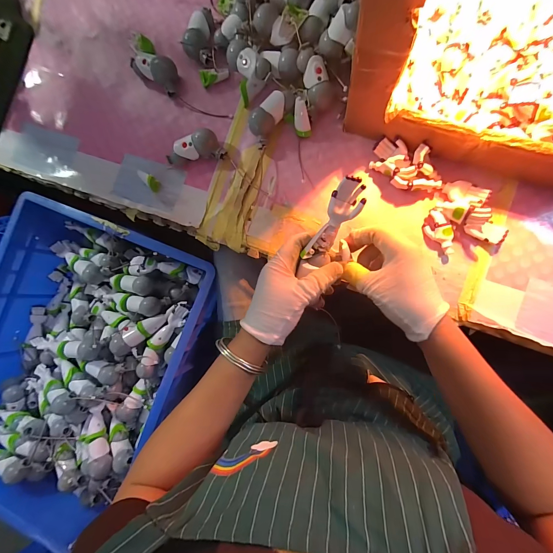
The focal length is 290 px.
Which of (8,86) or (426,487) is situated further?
(8,86)

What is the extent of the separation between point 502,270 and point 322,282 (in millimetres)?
242

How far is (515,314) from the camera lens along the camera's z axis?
351 mm

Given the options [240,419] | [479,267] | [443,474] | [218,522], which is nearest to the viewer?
[218,522]

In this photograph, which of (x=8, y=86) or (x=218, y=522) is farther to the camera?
(x=8, y=86)

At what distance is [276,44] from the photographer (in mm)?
400

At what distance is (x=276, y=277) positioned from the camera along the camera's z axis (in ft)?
0.970

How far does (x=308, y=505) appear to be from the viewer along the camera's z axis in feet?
0.663

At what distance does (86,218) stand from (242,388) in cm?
40.8

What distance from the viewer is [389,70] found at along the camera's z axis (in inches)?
10.94

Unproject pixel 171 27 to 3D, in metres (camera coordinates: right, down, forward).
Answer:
(-0.168, -0.398, 0.456)

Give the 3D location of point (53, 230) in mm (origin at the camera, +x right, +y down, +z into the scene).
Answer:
(-456, -93, 584)

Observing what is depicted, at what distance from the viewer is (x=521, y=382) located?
2.032 feet

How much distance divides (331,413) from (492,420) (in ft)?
0.552

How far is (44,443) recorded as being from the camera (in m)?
0.519

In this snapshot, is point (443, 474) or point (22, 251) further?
point (22, 251)

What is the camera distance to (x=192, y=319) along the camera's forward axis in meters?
0.463

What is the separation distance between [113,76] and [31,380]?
1.937ft

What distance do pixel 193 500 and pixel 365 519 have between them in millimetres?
129

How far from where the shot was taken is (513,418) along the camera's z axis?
0.866 feet

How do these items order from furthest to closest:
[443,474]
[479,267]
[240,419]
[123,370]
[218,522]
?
[123,370] → [240,419] → [479,267] → [443,474] → [218,522]

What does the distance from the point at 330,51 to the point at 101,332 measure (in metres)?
0.614

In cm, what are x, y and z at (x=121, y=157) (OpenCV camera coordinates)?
(-24.3, -18.8, 44.9)
